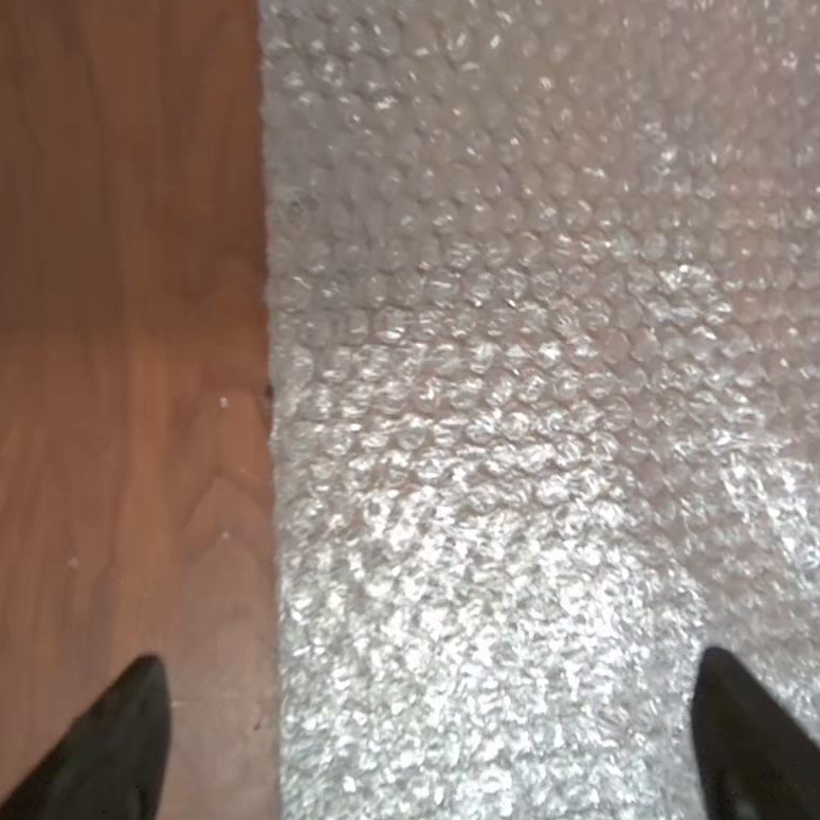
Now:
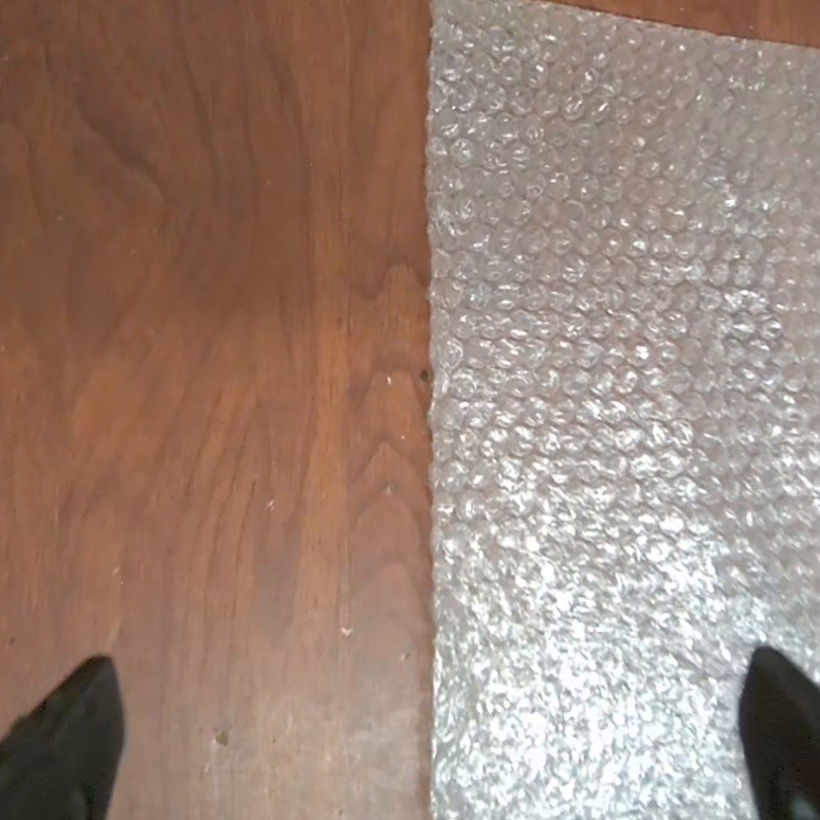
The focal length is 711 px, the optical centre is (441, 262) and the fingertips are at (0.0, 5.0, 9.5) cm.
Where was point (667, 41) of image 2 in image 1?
out of view
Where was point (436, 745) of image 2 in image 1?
out of view
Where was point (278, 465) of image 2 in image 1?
[82, 513]
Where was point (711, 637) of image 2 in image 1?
[638, 688]
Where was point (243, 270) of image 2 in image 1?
[25, 275]
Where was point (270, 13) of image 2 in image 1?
out of view
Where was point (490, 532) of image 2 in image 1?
[355, 580]
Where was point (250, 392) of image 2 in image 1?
[40, 426]
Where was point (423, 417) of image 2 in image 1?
[266, 445]
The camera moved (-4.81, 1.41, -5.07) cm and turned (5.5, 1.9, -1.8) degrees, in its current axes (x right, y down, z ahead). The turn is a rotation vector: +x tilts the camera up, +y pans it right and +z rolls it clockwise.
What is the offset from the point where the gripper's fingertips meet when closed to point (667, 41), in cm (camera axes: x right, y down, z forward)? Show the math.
Match in image 1: out of view, so can't triangulate
Depth by eye ≈ 27.3 cm
Right of the camera ≈ 8.7 cm
Down from the camera ≈ -8.0 cm
Offset = (right, down, depth) − fingertips = (8.7, -8.0, 27.3) − (0.0, 5.0, 9.5) = (8.7, -13.0, 17.8) cm
Between the fingers? no
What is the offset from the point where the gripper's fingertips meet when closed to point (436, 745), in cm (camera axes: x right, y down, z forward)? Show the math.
Match in image 1: out of view, so can't triangulate
Depth by eye ≈ 22.2 cm
Right of the camera ≈ -0.1 cm
Down from the camera ≈ 14.1 cm
Offset = (right, down, depth) − fingertips = (-0.1, 14.1, 22.2) − (0.0, 5.0, 9.5) = (-0.1, 9.1, 12.7) cm
Between the fingers? no
